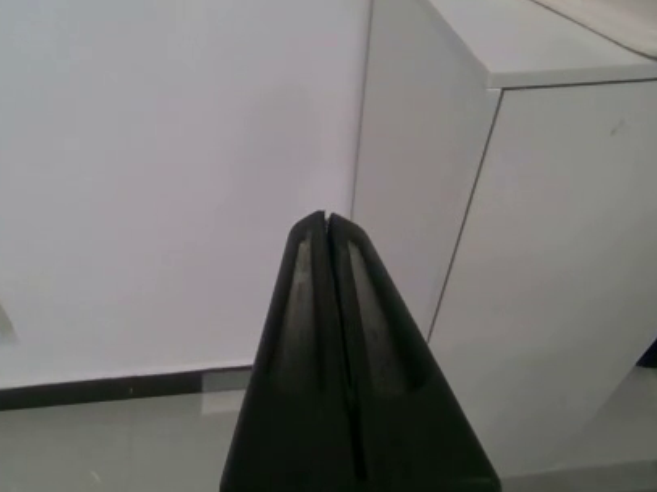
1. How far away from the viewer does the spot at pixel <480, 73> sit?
About 34 cm.
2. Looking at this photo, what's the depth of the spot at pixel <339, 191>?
The spot at pixel <339, 191> sits about 76 cm away.
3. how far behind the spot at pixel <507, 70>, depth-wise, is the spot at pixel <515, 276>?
14 cm behind.
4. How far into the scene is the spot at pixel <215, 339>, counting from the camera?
It's 93 cm away.
